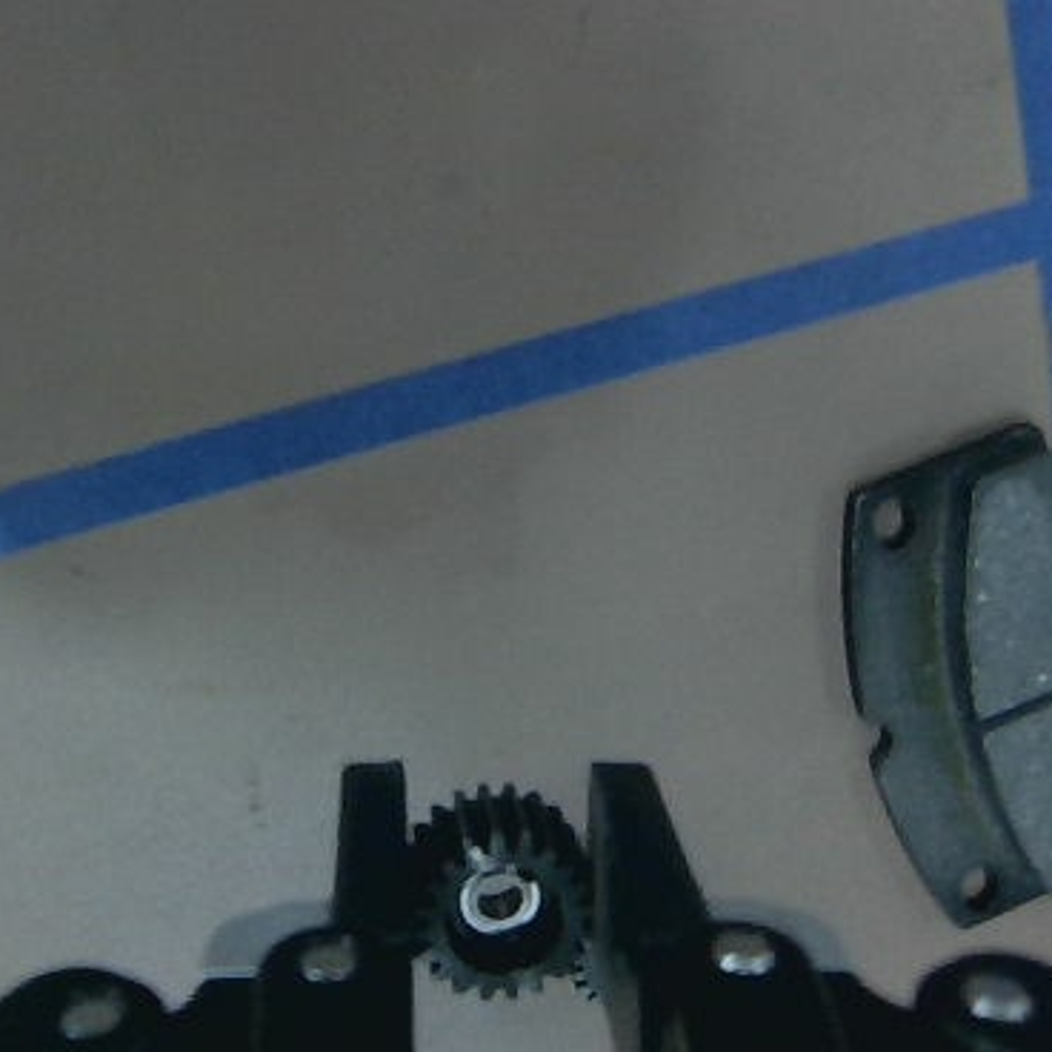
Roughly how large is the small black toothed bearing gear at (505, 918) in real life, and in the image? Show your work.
True size ≈ 2.2 cm
Edge pixels: (496, 792), (512, 997)
Size in the image = √((512 - 496)² + (997 - 792)²) = 206 px
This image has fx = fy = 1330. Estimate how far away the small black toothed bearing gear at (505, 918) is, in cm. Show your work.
Distance = focal length · true size / size in the image = 1330 · 2.2 / 206 = 14.2 cm
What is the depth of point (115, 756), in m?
0.199
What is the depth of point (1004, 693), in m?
0.218
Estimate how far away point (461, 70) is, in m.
0.187
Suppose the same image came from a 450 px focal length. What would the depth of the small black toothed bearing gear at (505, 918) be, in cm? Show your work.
Distance = focal length · true size / size in the image = 450 · 2.2 / 206 = 4.8 cm
